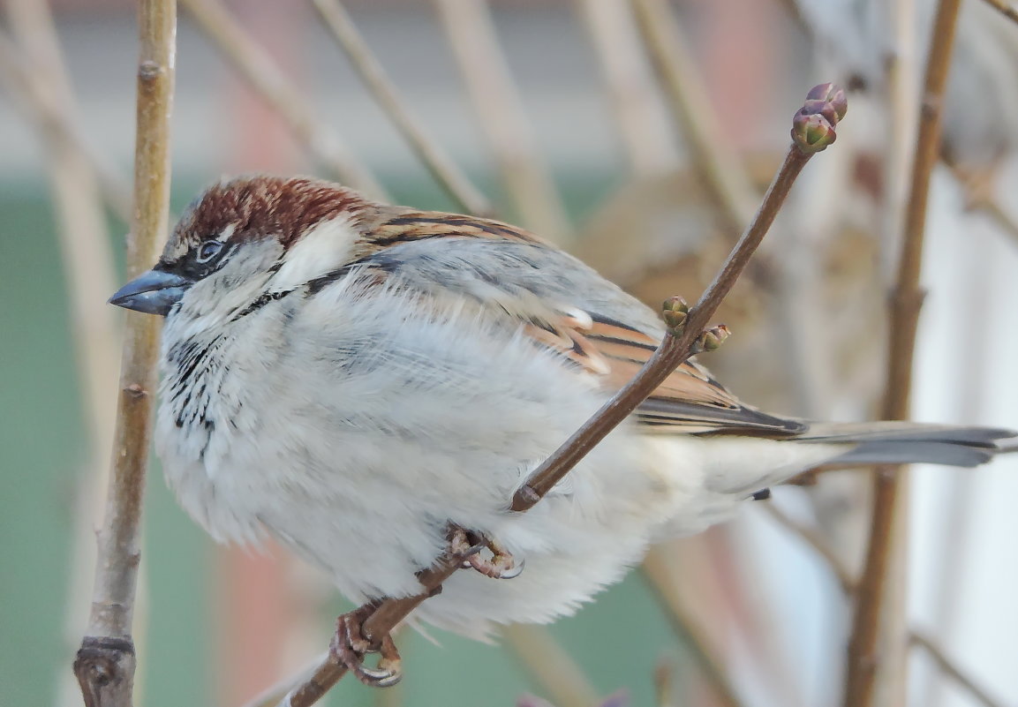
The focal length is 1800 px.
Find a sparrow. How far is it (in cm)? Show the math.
Location: (446, 402)
Opposite edges: (116, 304), (990, 457)
Apparent size = √((990 − 116)² + (457 − 304)²) = 887 px
Actual size ≈ 14.5 cm
Depth = focal length × actual size ÷ apparent size = 1800 × 14.5 ÷ 887 = 29.4 cm
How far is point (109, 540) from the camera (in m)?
0.266
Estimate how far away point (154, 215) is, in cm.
27.3
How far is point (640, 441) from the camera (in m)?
0.296
